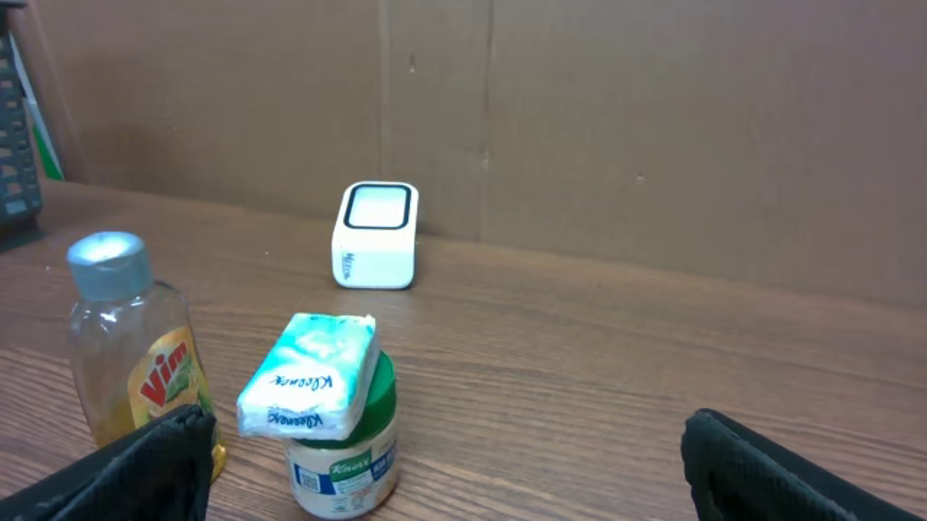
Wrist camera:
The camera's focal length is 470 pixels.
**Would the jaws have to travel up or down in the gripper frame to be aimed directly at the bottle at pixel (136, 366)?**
To aim directly at the bottle at pixel (136, 366), the end effector must shift, in its own frame, down.

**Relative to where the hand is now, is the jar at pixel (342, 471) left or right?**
To center on the jar at pixel (342, 471), the arm must translate left.

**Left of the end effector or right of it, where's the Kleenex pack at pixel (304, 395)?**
The lateral correction needed for the Kleenex pack at pixel (304, 395) is to the left.

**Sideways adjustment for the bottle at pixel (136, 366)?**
I need to move sideways to line up with the bottle at pixel (136, 366), and the move is 16.5 cm left.

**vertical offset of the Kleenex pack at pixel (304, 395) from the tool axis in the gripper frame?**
The TCP, moving up or down in the tool frame to center on the Kleenex pack at pixel (304, 395), needs to go 7.3 cm down.

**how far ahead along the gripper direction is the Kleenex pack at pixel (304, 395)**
Along where the gripper points, the separation between its tips and the Kleenex pack at pixel (304, 395) is 9.4 cm.

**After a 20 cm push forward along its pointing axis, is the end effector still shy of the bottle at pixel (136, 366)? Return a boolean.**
false

